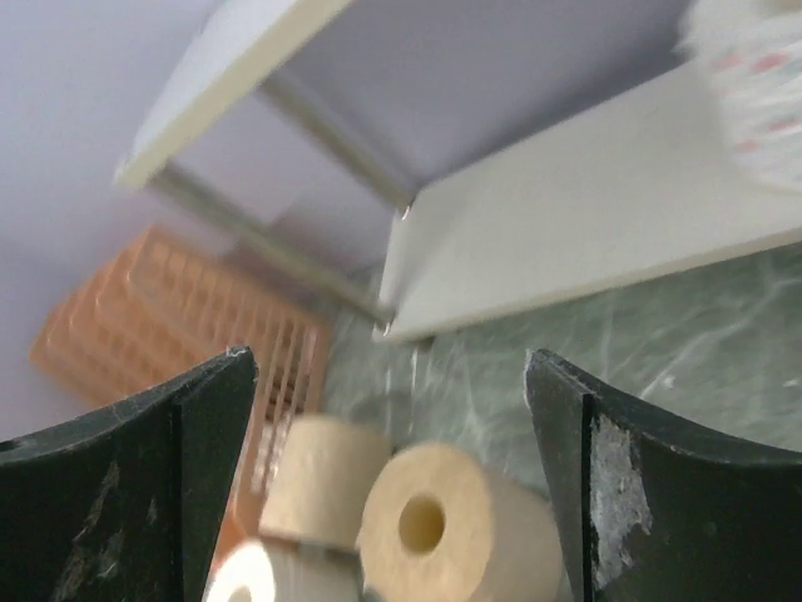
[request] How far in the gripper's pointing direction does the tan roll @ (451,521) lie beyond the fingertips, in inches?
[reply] 0.4 in.
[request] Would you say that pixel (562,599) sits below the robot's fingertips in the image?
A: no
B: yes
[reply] B
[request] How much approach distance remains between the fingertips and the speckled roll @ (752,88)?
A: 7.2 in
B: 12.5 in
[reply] A
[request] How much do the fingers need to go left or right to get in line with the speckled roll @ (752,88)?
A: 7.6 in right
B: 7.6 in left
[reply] A
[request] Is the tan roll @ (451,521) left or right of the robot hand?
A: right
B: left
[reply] A
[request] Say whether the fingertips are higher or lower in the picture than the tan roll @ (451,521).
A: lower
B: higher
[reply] B
